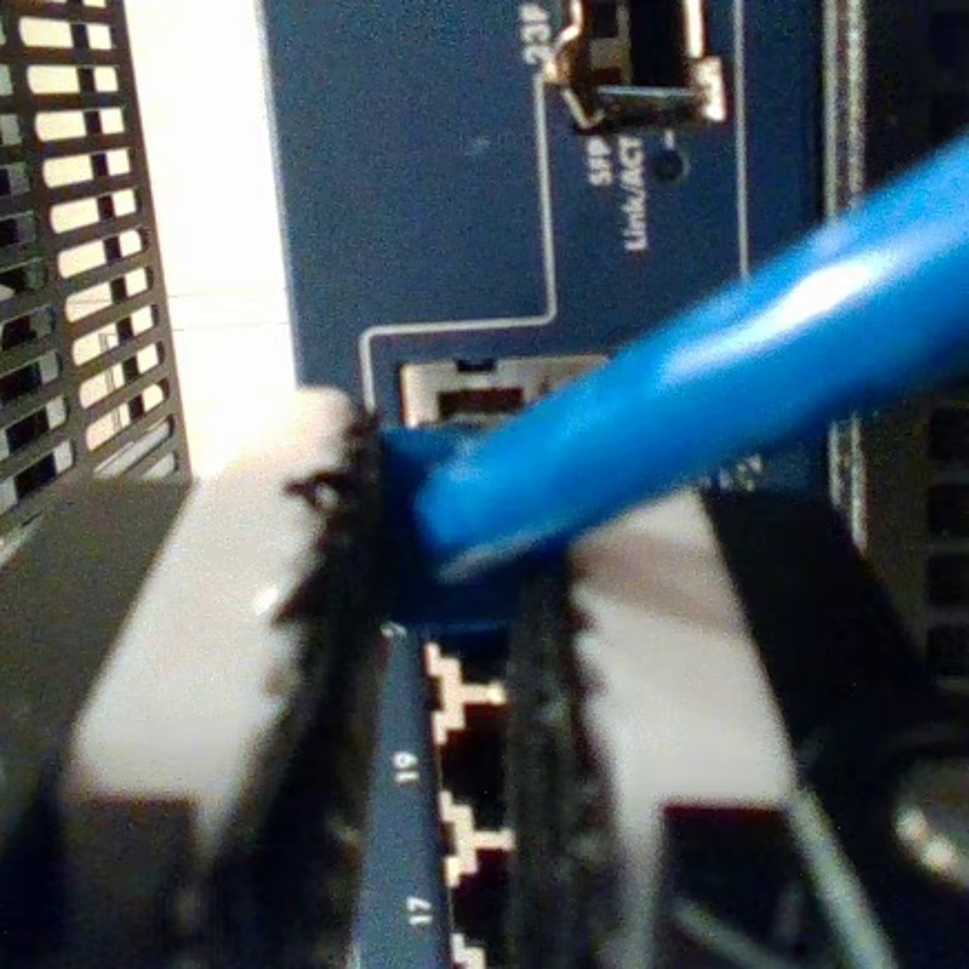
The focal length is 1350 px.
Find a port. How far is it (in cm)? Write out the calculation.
Location: (632, 63)
Endpoints: (565, 23), (705, 12)
Apparent size = sqrt((705 - 565)**2 + (23 - 12)**2) = 140 px
Real size ~ 1.1 cm
Depth = focal length * real size / apparent size = 1350 * 1.1 / 140 = 10.6 cm
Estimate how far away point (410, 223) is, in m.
0.115
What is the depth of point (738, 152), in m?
0.111
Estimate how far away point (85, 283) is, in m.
0.471
